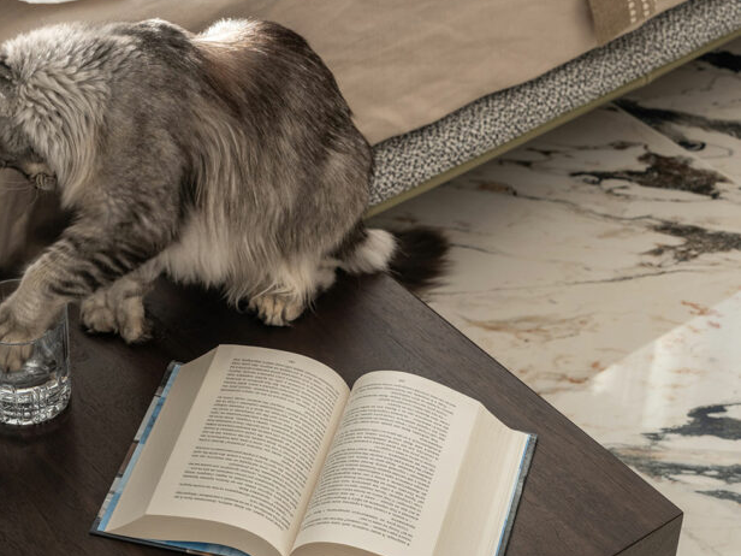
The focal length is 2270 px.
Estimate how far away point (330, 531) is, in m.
1.596
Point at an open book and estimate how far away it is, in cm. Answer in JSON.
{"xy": [325, 477], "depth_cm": 165.6}
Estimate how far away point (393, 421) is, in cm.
169.0
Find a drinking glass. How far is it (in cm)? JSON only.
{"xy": [16, 376], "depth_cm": 170.8}
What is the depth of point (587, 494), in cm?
169.3
